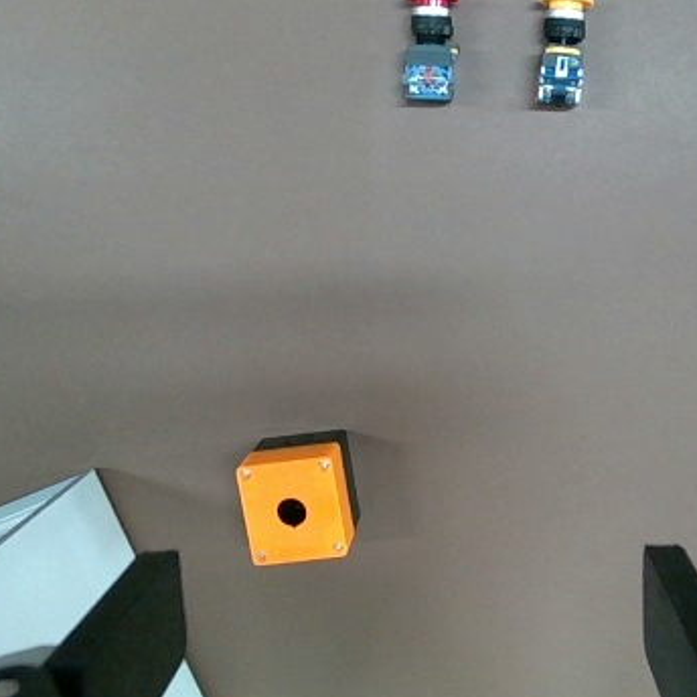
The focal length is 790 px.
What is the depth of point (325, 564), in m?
0.645
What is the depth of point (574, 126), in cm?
58.9
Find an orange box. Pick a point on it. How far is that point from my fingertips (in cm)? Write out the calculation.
Where the fingertips would meet: pixel (412, 562), depth ≈ 16.4 cm
Orange box: pixel (294, 481), depth ≈ 57.1 cm
Ahead = object depth − fingertip depth = 57.1 − 16.4 = 40.7 cm
Right of the fingertips ≈ -11.3 cm
Down from the fingertips ≈ 8.9 cm
Straight-line distance = √(ahead² + right² + down²) = √(40.7² + (-11.3)² + 8.9²) = 43.2 cm
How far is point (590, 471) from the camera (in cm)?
62.7
